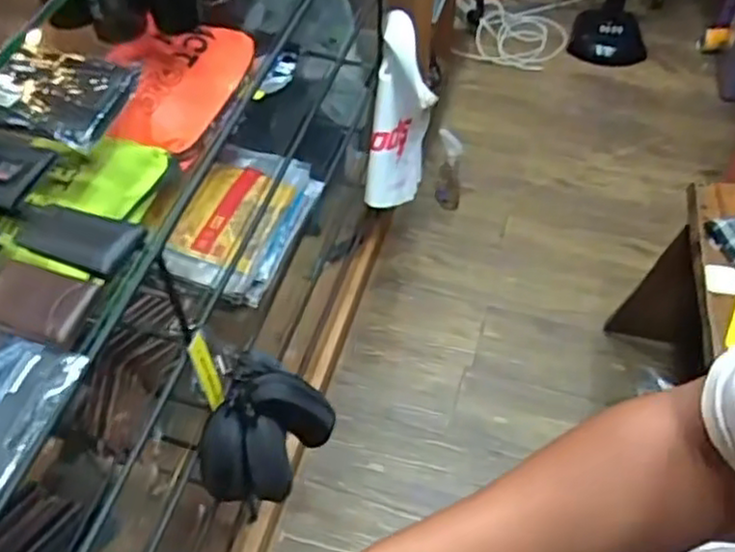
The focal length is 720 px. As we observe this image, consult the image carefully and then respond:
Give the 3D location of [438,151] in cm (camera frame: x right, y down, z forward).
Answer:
(19.4, -34.1, 201.4)

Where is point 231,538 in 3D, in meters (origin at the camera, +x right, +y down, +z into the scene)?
(-0.250, 0.483, 1.292)

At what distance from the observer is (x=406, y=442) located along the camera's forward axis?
1.519 m

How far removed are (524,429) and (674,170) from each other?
91.0 centimetres

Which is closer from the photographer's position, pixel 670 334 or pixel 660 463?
pixel 660 463

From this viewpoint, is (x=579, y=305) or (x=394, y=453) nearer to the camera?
(x=394, y=453)

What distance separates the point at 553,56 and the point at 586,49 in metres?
0.114

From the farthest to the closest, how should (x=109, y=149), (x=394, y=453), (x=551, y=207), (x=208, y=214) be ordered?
1. (x=551, y=207)
2. (x=394, y=453)
3. (x=208, y=214)
4. (x=109, y=149)

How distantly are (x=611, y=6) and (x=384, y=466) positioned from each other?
1722mm

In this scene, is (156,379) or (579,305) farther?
(579,305)

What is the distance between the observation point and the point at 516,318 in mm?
1702

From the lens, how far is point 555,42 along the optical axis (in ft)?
7.872

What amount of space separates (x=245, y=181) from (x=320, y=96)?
590 mm

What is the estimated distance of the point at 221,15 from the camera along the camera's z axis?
112.7 cm

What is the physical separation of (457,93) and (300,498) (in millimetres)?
1274

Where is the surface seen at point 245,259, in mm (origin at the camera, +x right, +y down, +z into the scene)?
(-176, -23, 1022)

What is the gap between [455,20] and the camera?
2.308 metres

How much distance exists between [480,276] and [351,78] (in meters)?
0.567

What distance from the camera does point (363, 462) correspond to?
148.8 cm

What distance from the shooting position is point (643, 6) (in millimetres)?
2411

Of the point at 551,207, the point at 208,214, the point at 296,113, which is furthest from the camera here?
the point at 551,207

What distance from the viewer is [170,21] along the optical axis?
96.9cm

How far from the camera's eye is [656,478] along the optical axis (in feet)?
1.411
